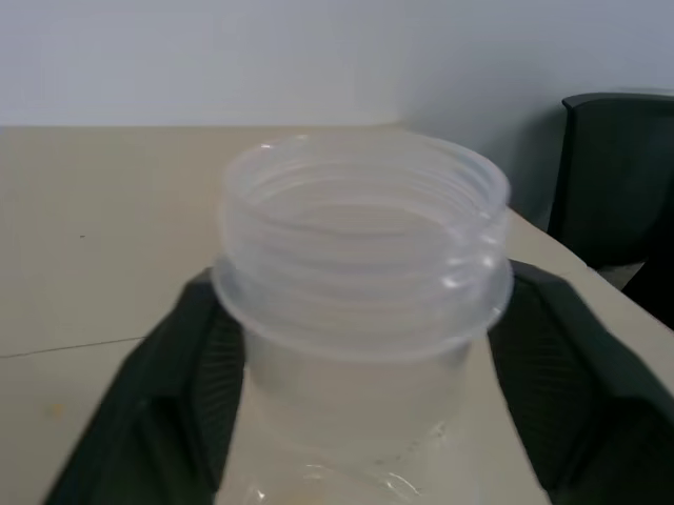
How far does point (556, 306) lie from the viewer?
69 mm

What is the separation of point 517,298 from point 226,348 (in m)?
0.052

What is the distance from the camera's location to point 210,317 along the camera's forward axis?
0.067m

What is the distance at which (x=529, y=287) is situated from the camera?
7.4 centimetres

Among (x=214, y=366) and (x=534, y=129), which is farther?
(x=534, y=129)

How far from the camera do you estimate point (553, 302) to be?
0.229ft

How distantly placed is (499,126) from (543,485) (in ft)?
2.813

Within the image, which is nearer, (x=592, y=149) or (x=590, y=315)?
(x=590, y=315)

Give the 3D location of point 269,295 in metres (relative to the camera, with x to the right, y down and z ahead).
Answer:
(-0.011, 0.007, 0.071)

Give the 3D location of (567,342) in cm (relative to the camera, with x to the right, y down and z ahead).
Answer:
(3.7, 1.4, 6.4)

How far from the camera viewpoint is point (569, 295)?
72 millimetres

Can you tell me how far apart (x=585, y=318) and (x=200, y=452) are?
0.065 m

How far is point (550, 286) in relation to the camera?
0.241 ft

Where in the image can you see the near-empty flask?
[362,241]

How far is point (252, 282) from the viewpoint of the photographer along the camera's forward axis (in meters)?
0.072

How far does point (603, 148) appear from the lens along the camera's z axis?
0.758 m

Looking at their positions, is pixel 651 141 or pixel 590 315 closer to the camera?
pixel 590 315

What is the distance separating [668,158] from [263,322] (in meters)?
0.973
